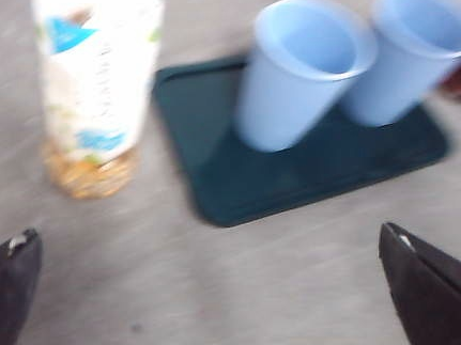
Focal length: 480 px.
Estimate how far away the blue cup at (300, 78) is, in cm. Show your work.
Real span ≈ 7.9 cm
Opposite edges: (255, 37), (330, 106)
Span in pixels = sqrt((330 - 255)^2 + (106 - 37)^2) = 102 px
Depth = focal length * real span / span in pixels = 480 * 7.9 / 102 = 37.2 cm
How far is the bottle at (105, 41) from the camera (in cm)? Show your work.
Real span ≈ 6.4 cm
Opposite edges: (37, 47), (159, 38)
Span in pixels = sqrt((159 - 37)^2 + (47 - 38)^2) = 122 px
Depth = focal length * real span / span in pixels = 480 * 6.4 / 122 = 25.2 cm
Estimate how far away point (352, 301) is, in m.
0.363
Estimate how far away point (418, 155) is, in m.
0.460
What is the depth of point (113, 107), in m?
0.277
